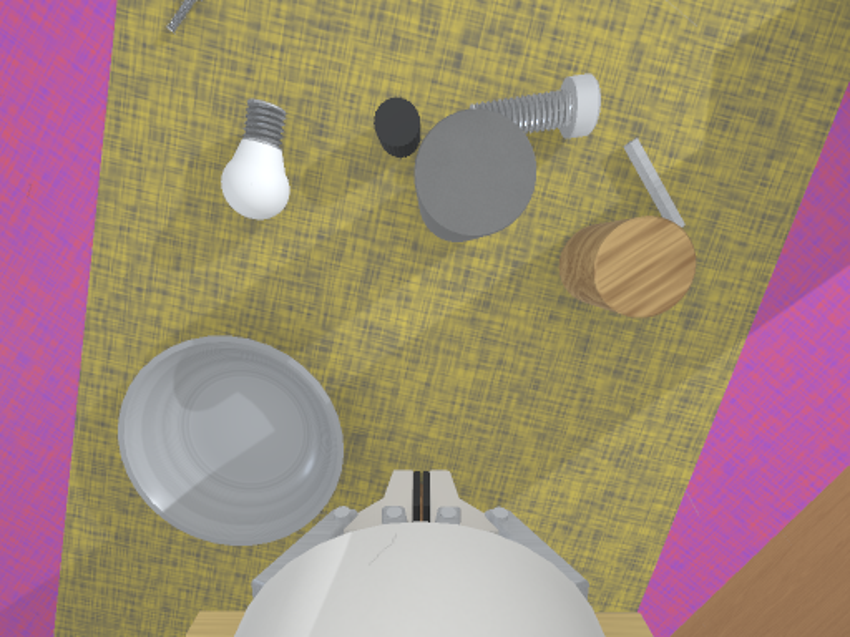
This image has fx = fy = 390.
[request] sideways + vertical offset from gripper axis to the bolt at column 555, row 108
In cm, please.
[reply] 6 right, 14 up
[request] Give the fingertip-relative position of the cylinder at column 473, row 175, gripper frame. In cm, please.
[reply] 2 right, 11 up, 1 forward
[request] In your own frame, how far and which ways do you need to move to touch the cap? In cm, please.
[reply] 1 left, 14 up, 6 forward
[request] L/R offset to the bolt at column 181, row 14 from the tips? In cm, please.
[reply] 11 left
